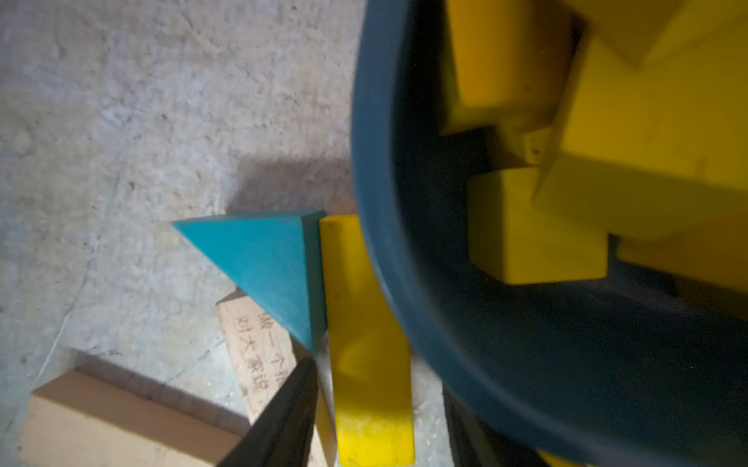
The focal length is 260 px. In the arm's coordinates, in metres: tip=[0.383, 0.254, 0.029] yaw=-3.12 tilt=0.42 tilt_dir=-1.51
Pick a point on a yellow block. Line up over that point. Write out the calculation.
Yellow block: at (370, 351)
Spot straight below the gripper: (377, 377)
Error right in the picture ≈ -0.003 m
Error up in the picture ≈ 0.009 m
Picture right, in the arm's axes = (cos(yaw), sin(yaw)) = (cos(-3.12), sin(-3.12)) = (-1.000, -0.022)
Picture up, in the arm's axes = (-sin(yaw), cos(yaw)) = (0.022, -1.000)
Move = error right × picture right + error up × picture up = -0.003 × (-1.000, -0.022) + 0.009 × (0.022, -1.000) = (0.003, -0.009) m
Target = tip + move = (0.383, 0.254) + (0.003, -0.009) = (0.386, 0.245) m
Distance to move = √(0.003² + (-0.009)²) = 0.009 m
Already lined up (within 0.02 m)? 0.009 < 0.02, so yes
